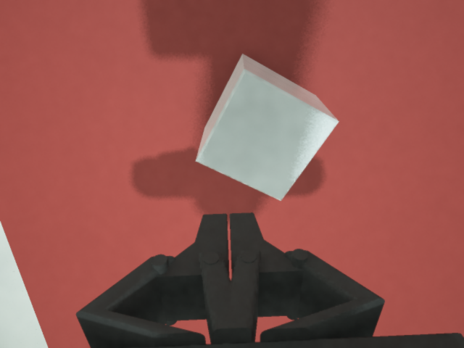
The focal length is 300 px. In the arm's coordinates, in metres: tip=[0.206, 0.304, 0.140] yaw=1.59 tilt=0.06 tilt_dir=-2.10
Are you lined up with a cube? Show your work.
Cube: pixel (264, 129)
Where the gripper would land: (232, 152)
Error right in the picture ≈ 0.015 m
Error up in the picture ≈ 0.031 m
Picture right, in the arm's axes = (cos(yaw), sin(yaw)) = (cos(1.59), sin(1.59)) = (-0.019, 1.000)
Picture up, in the arm's axes = (-sin(yaw), cos(yaw)) = (-1.000, -0.019)
Move = error right · picture right + error up · picture up = 0.015 · (-0.019, 1.000) + 0.031 · (-1.000, -0.019) = (-0.031, 0.014) m
New position = tip + move = (0.206, 0.304) + (-0.031, 0.014) = (0.175, 0.318) m
Length of the move = √((-0.031)² + 0.014²) = 0.034 m
Lined up (within 0.02 m)? 0.034 ≥ 0.02, so no
